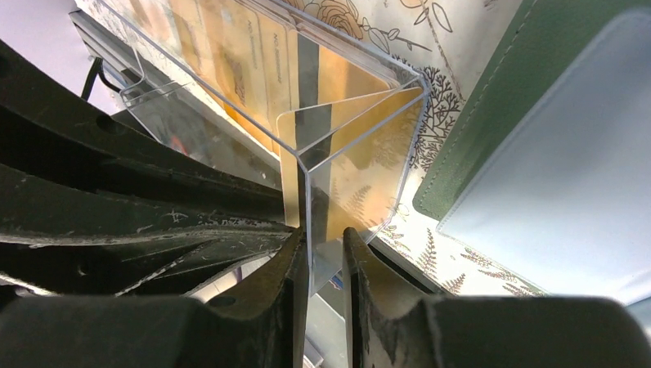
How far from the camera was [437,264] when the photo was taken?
0.610 feet

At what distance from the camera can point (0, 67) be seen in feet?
0.34

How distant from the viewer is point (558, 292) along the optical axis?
0.12m

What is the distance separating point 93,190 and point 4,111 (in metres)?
0.04

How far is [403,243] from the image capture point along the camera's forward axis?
199 mm

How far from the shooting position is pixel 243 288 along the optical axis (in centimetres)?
8.3

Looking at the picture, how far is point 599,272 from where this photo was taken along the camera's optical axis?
0.345 ft

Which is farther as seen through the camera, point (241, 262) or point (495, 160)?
point (241, 262)

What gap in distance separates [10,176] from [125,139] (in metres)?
0.04

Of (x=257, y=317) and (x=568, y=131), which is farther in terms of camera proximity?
(x=568, y=131)

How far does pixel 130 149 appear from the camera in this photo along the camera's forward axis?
0.13 meters

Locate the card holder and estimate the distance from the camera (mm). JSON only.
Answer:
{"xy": [567, 153], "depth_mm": 84}

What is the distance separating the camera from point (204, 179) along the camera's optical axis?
0.446ft

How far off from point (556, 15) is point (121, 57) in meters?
0.51

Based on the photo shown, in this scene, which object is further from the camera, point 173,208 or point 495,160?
point 173,208

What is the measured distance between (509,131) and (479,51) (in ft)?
0.10

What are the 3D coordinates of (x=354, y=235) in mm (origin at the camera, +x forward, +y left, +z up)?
(128, -11, -19)

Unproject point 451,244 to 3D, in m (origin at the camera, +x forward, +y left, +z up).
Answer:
(0.169, -0.060, -0.029)

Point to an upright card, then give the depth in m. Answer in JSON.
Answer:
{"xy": [293, 177], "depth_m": 0.123}
